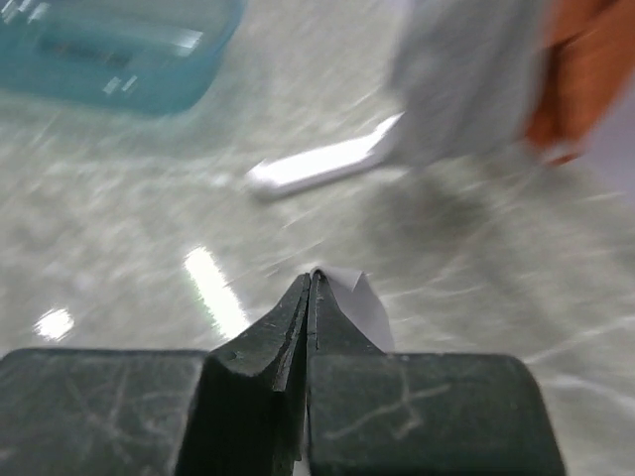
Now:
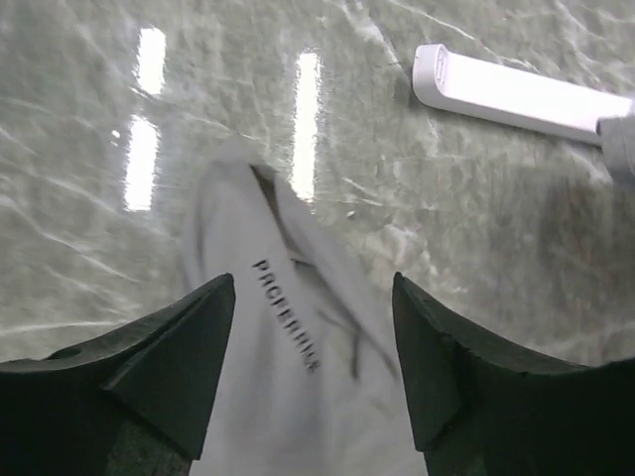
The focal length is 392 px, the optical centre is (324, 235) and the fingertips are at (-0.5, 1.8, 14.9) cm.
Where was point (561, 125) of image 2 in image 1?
[354, 164]
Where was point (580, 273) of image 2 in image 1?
[428, 225]
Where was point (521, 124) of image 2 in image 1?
[334, 174]
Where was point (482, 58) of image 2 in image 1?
[292, 157]
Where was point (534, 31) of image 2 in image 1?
[310, 132]
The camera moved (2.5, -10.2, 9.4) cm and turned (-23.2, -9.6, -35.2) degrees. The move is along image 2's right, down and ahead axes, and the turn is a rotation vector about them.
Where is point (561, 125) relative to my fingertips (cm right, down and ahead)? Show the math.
In image 1: (354, 164)
Lens distortion: small
Without the rotation = (354, 164) rotated by (23.2, 9.6, 35.2) degrees = (526, 43)
Disparity in y = 43 - 125 = -82 px
Pixels from centre = 43 - 235 = -192 px
Depth = (focal length * move down - pixels from centre * move ahead) / disparity = (392 * (-10.2) - (-192) * 9.4) / (-82) = (-3998.4 - (-1804.8)) / (-82) = -2193.6 / (-82) = 26.8 cm
Right of the camera ~ 16.4 cm
Down from the camera ~ -7.7 cm
From the fingertips = (right, down, depth) - fingertips = (16.4, -7.7, 26.8) - (-0.5, 1.8, 14.9) = (16.9, -9.5, 11.9) cm
Between the fingers? no
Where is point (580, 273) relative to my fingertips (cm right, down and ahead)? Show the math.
In image 1: (428, 225)
Lens distortion: small
Without the rotation = (428, 225) rotated by (23.2, 9.6, 35.2) degrees = (544, 155)
Disparity in y = 155 - 273 = -118 px
Pixels from centre = 155 - 235 = -80 px
Depth = (focal length * move down - pixels from centre * move ahead) / disparity = (392 * (-10.2) - (-80) * 9.4) / (-118) = (-3998.4 - (-752)) / (-118) = -3246.4 / (-118) = 27.5 cm
Right of the camera ~ 18.2 cm
Down from the camera ~ 2.7 cm
From the fingertips = (right, down, depth) - fingertips = (18.2, 2.7, 27.5) - (-0.5, 1.8, 14.9) = (18.7, 0.9, 12.6) cm
Between the fingers? no
